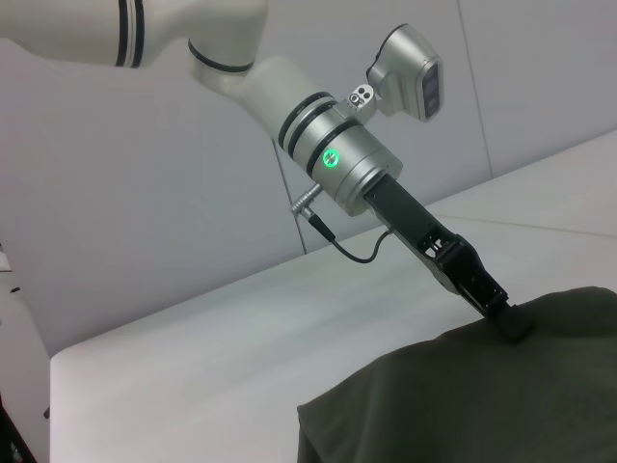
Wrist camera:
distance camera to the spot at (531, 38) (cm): 107.7
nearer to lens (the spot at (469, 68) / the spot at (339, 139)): spot at (339, 139)
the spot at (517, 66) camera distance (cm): 107.2
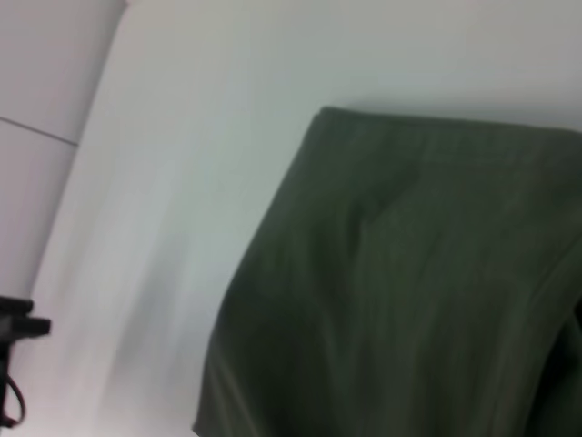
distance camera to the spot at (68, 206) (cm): 72.8
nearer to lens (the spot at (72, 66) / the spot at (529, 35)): spot at (529, 35)
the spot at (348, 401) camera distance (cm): 30.5
